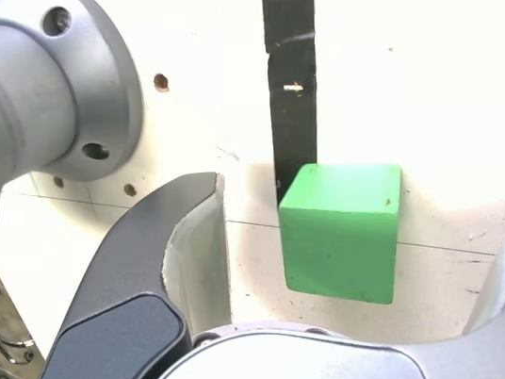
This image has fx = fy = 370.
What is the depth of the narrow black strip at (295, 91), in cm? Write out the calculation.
Real size ≈ 1.9 cm
Endpoints: (269, 93), (316, 90)
Size in pixels = √((316 − 269)² + (93 − 90)²) = 47 px
Distance from the camera = focal length × real size / size in pixels = 370 × 1.9 / 47 = 15.0 cm
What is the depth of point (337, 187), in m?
0.138
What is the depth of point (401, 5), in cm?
12.0
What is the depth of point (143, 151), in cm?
19.7
